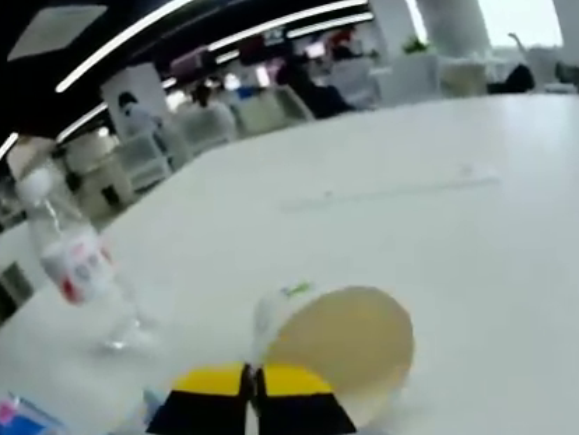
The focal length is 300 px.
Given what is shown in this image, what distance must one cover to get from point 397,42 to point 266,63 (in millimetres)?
2738

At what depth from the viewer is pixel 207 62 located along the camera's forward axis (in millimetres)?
3017

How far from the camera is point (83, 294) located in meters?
0.19

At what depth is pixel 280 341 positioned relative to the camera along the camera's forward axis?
10.4 cm

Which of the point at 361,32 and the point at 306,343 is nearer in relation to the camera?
the point at 306,343

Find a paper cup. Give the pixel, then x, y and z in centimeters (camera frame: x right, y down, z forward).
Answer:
[343, 344], at (2.2, 4.9, 10.8)

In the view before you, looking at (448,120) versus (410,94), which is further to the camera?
(410,94)

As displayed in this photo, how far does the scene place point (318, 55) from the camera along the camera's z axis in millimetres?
4916

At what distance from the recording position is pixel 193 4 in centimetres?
378.0

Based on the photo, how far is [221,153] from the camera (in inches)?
35.54

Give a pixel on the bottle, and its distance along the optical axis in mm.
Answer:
[81, 272], 193 mm

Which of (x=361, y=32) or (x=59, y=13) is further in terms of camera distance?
(x=361, y=32)

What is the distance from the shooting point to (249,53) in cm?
288.5

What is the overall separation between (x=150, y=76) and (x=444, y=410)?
5.70 m

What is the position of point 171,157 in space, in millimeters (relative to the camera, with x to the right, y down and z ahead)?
(-1169, -618, 2777)

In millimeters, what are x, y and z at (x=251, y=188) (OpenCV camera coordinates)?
(-67, -52, 521)

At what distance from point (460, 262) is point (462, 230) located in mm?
49

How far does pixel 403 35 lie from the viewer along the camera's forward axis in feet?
13.40

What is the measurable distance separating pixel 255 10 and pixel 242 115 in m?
2.23
